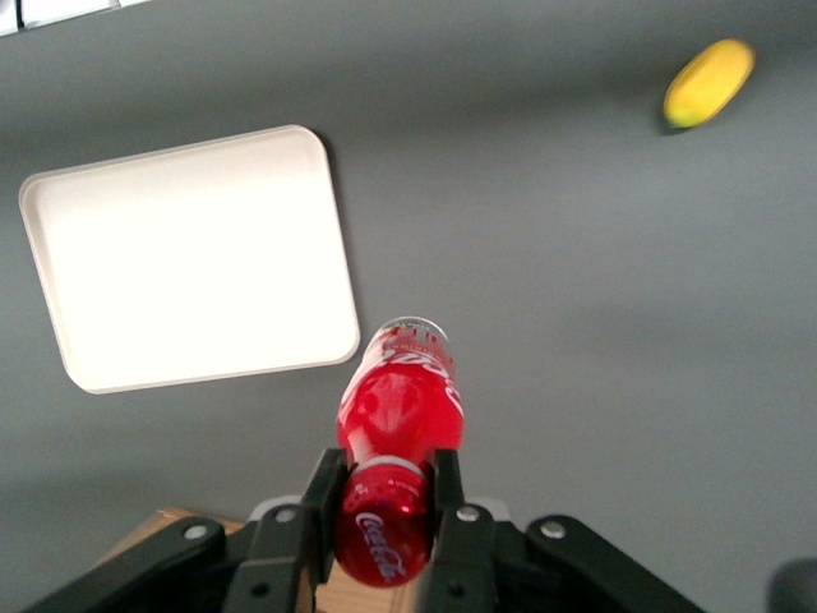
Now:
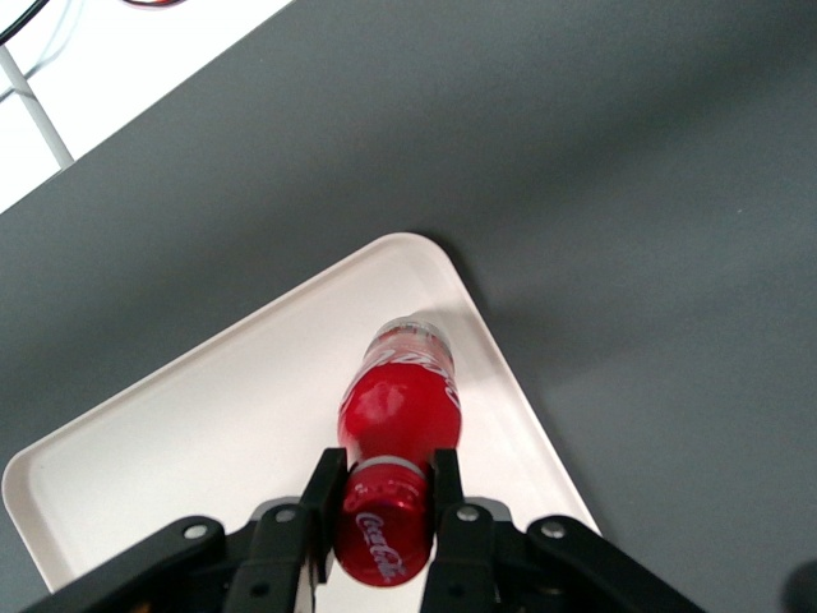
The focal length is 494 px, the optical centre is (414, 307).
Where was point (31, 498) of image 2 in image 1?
[43, 216]
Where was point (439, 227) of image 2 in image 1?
[328, 139]
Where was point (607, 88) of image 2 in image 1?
[442, 94]
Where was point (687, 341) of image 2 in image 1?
[437, 248]
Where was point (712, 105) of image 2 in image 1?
[492, 125]
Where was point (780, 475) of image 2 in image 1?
[459, 333]
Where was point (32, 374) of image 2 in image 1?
[62, 141]
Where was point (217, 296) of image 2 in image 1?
[191, 133]
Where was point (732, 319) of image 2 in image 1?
[463, 244]
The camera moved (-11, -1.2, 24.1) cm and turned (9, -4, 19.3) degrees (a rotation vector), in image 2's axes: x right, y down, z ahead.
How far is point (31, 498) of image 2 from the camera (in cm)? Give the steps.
Match in image 1: (43, 216)
Lens distortion: small
With the camera's turn undone = (43, 216) rotated by (-9, 4, -19.3) degrees = (97, 411)
Shift in y = 411 - 498 = -87 px
Pixels from centre = 411 - 307 = 104 px
Depth = (focal length × move down - pixels from centre × move ahead) / shift = (494 × (-1.2) - 104 × 24.1) / (-87) = (-592.8 - 2506.4) / (-87) = -3099.2 / (-87) = 35.6 cm
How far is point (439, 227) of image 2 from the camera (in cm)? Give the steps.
Match in image 1: (328, 139)
Lens distortion: small
With the camera's turn undone = (328, 139) rotated by (-9, 4, -19.3) degrees = (329, 252)
Shift in x = 329 - 439 = -110 px
Pixels from centre = 329 - 414 = -85 px
Depth = (focal length × move right - pixels from centre × move ahead) / shift = (494 × (-11) - (-85) × 24.1) / (-110) = (-5434 - (-2048.5)) / (-110) = -3385.5 / (-110) = 30.8 cm
